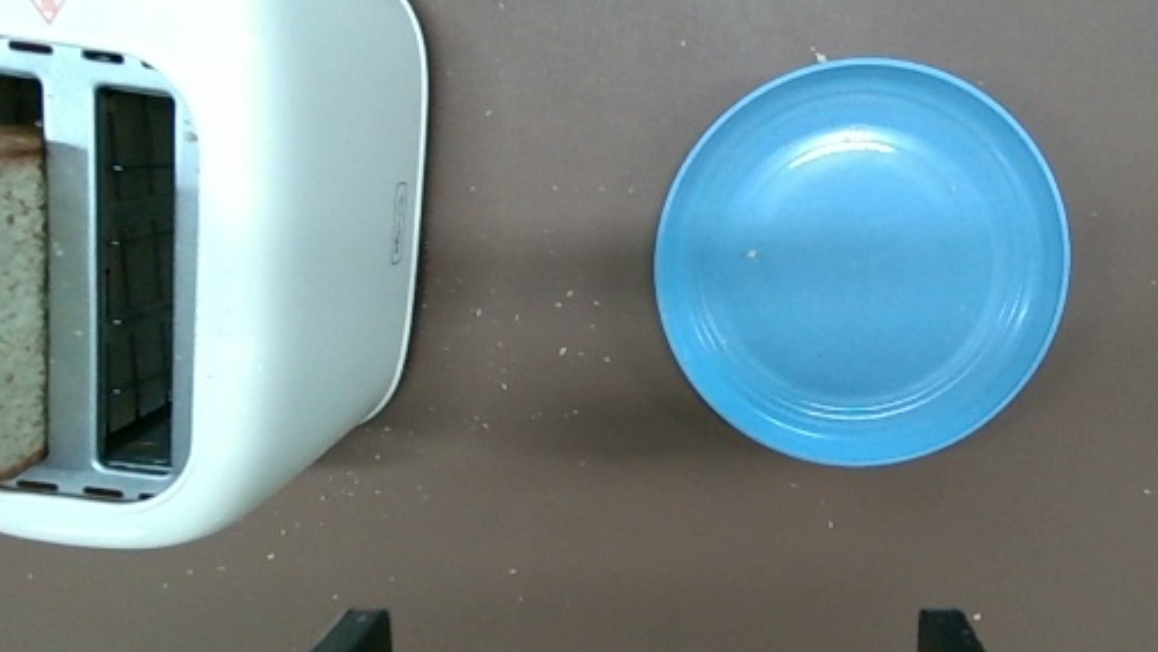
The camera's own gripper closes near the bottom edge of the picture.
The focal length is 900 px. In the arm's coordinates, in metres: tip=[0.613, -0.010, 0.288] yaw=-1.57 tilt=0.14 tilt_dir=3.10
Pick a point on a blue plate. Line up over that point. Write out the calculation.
Blue plate: pixel (862, 240)
Going straight down, the gripper lands at: (697, 289)
Error right in the picture: about 0.082 m
Error up in the picture: about 0.022 m
Picture right, in the arm's axes = (cos(yaw), sin(yaw)) = (cos(-1.57), sin(-1.57)) = (0.001, -1.000)
Picture up, in the arm's axes = (-sin(yaw), cos(yaw)) = (1.000, 0.001)
Move = error right * picture right + error up * picture up = 0.082 * (0.001, -1.000) + 0.022 * (1.000, 0.001) = (0.022, -0.082) m
Target = tip + move = (0.613, -0.010) + (0.022, -0.082) = (0.635, -0.092) m
Distance to move = sqrt(0.022^2 + (-0.082)^2) = 0.085 m
Lined up before moving (within 0.02 m)? 0.085 >= 0.02, so no
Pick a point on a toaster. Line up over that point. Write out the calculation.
Toaster: pixel (217, 72)
Going straight down, the gripper lands at: (697, 289)
Error right in the picture: about -0.143 m
Error up in the picture: about 0.105 m
Picture right, in the arm's axes = (cos(yaw), sin(yaw)) = (cos(-1.57), sin(-1.57)) = (0.001, -1.000)
Picture up, in the arm's axes = (-sin(yaw), cos(yaw)) = (1.000, 0.001)
Move = error right * picture right + error up * picture up = -0.143 * (0.001, -1.000) + 0.105 * (1.000, 0.001) = (0.105, 0.143) m
Target = tip + move = (0.613, -0.010) + (0.105, 0.143) = (0.718, 0.133) m
Distance to move = sqrt(0.105^2 + 0.143^2) = 0.177 m
Lined up before moving (within 0.02 m)? 0.177 >= 0.02, so no
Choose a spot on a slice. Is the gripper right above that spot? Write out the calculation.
Slice: pixel (8, 171)
Going straight down, the gripper lands at: (697, 289)
Error right in the picture: about -0.203 m
Error up in the picture: about 0.077 m
Picture right, in the arm's axes = (cos(yaw), sin(yaw)) = (cos(-1.57), sin(-1.57)) = (0.001, -1.000)
Picture up, in the arm's axes = (-sin(yaw), cos(yaw)) = (1.000, 0.001)
Move = error right * picture right + error up * picture up = -0.203 * (0.001, -1.000) + 0.077 * (1.000, 0.001) = (0.077, 0.203) m
Target = tip + move = (0.613, -0.010) + (0.077, 0.203) = (0.690, 0.193) m
Distance to move = sqrt(0.077^2 + 0.203^2) = 0.217 m
Lined up (within 0.02 m)? 0.217 >= 0.02, so no
